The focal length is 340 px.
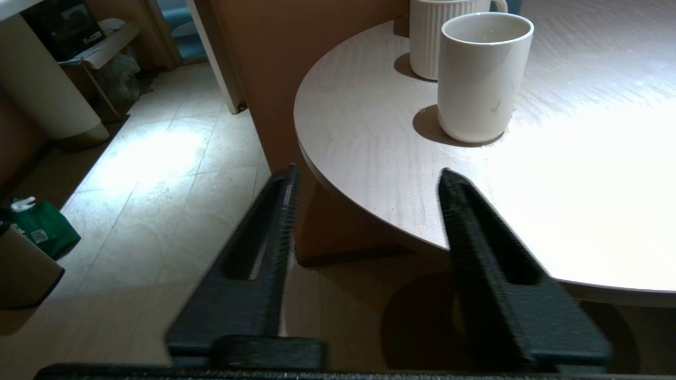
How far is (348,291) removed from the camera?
1060mm

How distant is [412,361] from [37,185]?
186.3cm

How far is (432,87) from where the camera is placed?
433 millimetres

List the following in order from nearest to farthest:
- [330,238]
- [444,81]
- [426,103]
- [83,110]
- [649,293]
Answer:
1. [649,293]
2. [444,81]
3. [426,103]
4. [330,238]
5. [83,110]

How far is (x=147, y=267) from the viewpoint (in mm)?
1209

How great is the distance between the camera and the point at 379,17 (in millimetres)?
649

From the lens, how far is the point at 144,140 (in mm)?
1809

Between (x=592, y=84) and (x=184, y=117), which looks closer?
(x=592, y=84)

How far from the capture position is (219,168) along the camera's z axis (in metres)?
1.57

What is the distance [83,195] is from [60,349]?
746 millimetres

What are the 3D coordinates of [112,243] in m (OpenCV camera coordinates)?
(-0.872, 0.185, 1.314)

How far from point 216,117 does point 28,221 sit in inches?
37.56

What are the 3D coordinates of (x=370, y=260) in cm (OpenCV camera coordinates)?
(10.3, 21.5, 112.1)

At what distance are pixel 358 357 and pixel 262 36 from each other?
2.691 feet

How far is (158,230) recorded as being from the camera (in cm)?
132.8

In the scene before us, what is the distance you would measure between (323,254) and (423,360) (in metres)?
0.43

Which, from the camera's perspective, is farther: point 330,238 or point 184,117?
point 184,117

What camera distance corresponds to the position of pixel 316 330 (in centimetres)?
99.3

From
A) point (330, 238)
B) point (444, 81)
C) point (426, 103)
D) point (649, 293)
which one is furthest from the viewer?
point (330, 238)

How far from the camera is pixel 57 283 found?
122.2 centimetres

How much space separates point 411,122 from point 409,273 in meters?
0.78

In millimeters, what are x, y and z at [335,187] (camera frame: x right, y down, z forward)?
(-3, -7, 319)

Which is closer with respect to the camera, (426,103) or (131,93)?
(426,103)
